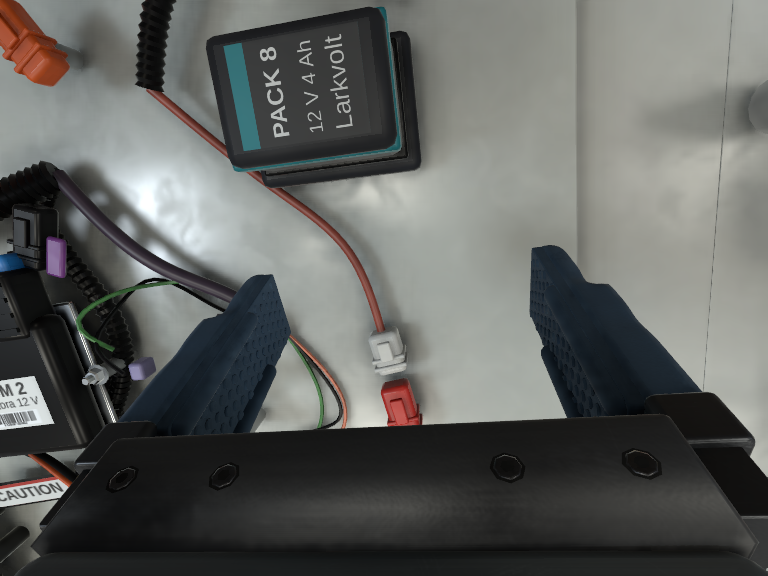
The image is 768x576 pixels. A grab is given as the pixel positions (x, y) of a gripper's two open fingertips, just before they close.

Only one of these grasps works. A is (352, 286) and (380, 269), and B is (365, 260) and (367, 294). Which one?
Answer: A

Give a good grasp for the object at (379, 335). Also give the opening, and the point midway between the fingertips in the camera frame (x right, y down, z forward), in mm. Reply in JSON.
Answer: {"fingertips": [[343, 276], [379, 256]], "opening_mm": 29, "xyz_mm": [-15, -14, 274]}

